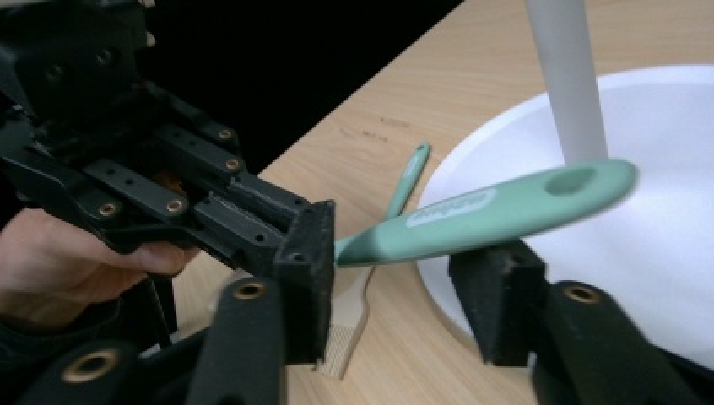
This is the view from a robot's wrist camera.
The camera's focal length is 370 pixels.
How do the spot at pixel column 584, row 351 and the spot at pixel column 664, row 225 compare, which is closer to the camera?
the spot at pixel column 584, row 351
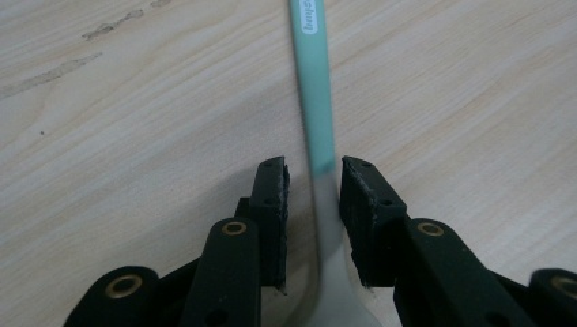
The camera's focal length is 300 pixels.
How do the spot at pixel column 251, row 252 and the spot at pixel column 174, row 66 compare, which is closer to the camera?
the spot at pixel column 251, row 252
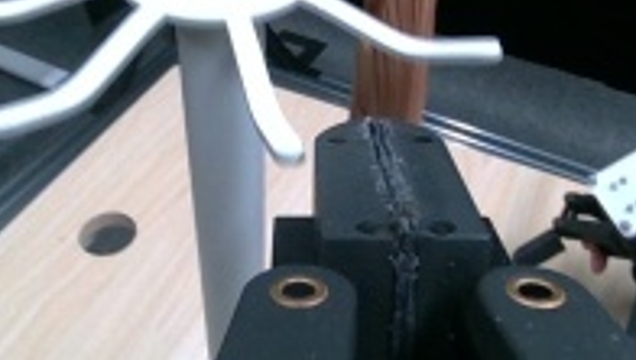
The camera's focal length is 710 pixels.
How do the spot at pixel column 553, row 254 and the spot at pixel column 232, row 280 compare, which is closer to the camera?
the spot at pixel column 232, row 280
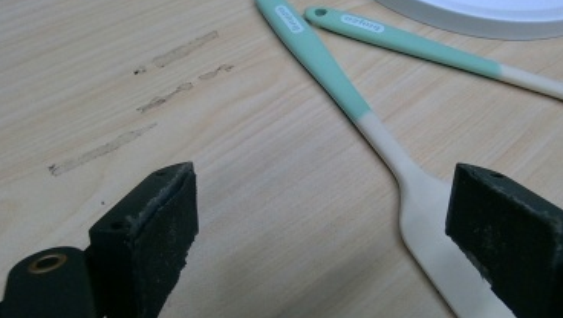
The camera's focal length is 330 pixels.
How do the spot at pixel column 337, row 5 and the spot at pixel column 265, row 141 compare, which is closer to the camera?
the spot at pixel column 265, row 141
